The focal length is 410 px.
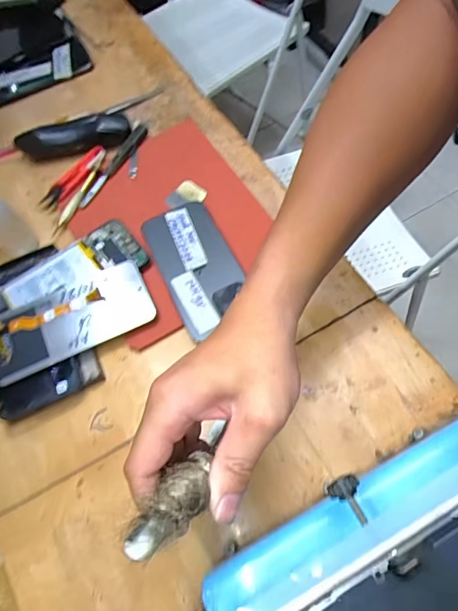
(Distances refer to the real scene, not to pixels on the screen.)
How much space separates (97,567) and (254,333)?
0.800 ft

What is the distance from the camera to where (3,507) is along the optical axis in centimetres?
35.4

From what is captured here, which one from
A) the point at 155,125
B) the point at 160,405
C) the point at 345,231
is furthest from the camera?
the point at 155,125

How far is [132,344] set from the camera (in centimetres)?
40.4

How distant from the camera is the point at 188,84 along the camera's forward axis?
0.560 m

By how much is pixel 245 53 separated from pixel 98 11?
48.1 cm

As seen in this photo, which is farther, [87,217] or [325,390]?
[87,217]

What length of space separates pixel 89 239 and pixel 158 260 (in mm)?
79

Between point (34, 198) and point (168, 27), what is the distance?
71.0 centimetres

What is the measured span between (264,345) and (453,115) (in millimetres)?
215

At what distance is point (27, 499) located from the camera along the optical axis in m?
0.355

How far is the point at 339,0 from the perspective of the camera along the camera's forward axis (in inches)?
49.29

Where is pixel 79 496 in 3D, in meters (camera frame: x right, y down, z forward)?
(-0.128, 0.163, 0.354)

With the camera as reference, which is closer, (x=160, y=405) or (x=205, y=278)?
(x=160, y=405)

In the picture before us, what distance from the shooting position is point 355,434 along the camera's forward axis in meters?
0.361

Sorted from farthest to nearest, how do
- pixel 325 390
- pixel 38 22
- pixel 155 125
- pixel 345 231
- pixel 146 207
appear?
pixel 38 22, pixel 155 125, pixel 146 207, pixel 325 390, pixel 345 231

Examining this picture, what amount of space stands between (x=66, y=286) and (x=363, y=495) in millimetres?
325

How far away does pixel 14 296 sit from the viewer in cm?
41.5

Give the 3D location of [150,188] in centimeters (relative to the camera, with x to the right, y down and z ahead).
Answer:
(-9.3, -13.8, 49.0)

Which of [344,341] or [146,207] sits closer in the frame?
[344,341]

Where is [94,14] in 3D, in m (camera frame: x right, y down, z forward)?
(-0.202, -0.436, 0.619)

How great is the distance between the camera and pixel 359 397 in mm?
374

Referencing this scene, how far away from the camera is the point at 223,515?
221 mm
